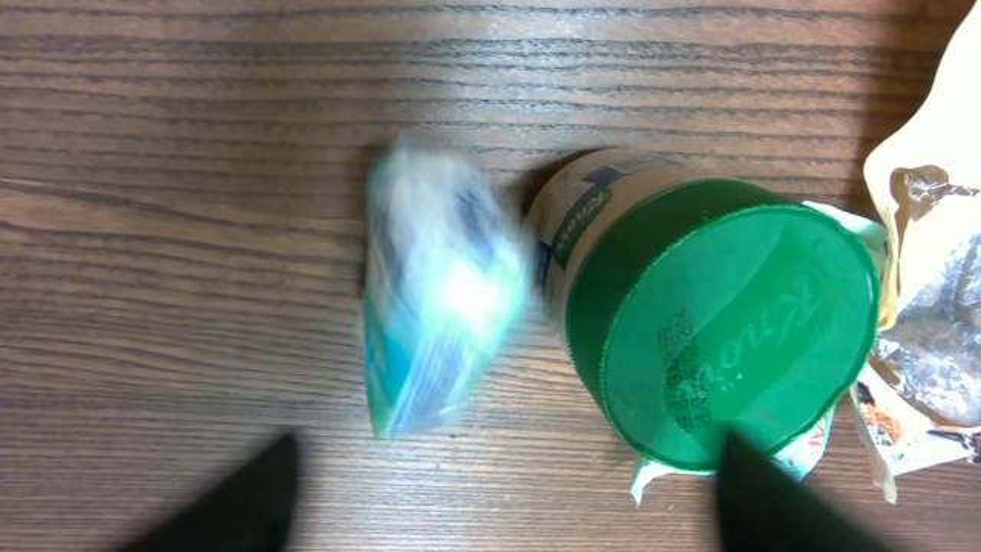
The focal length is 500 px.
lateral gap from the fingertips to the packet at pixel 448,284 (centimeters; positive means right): -1
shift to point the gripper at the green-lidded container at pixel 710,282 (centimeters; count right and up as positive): (+4, +3)
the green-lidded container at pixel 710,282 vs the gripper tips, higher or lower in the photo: higher
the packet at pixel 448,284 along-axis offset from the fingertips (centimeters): 5
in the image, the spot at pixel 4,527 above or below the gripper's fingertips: below
